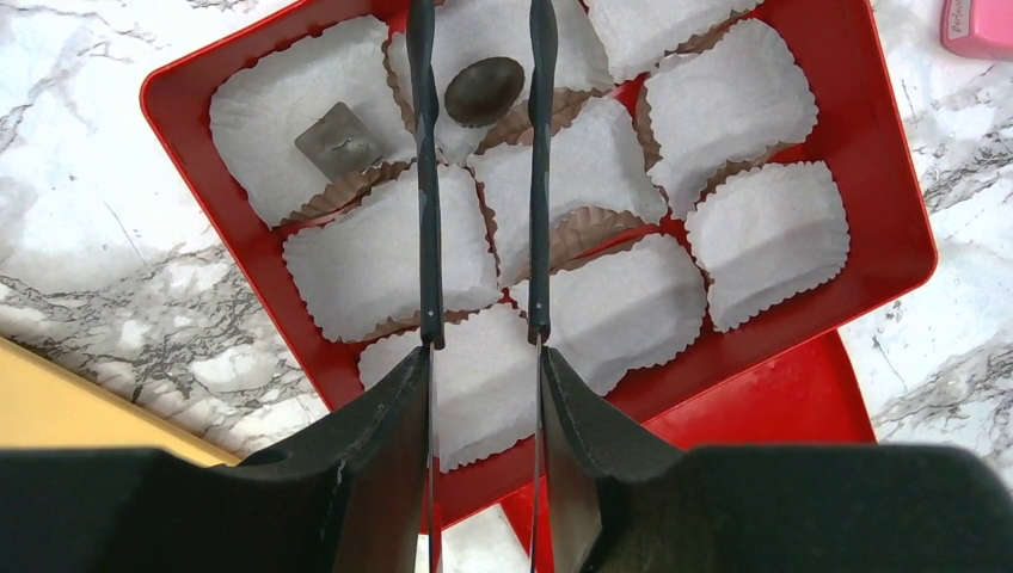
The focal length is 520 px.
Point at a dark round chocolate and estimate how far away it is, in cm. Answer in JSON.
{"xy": [484, 90], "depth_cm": 22.1}
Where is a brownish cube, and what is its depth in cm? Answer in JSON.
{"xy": [337, 134], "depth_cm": 21.4}
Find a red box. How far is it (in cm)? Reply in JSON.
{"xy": [885, 143], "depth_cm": 20.6}
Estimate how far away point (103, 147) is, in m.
0.225
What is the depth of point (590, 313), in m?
0.260
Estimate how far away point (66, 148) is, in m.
0.223
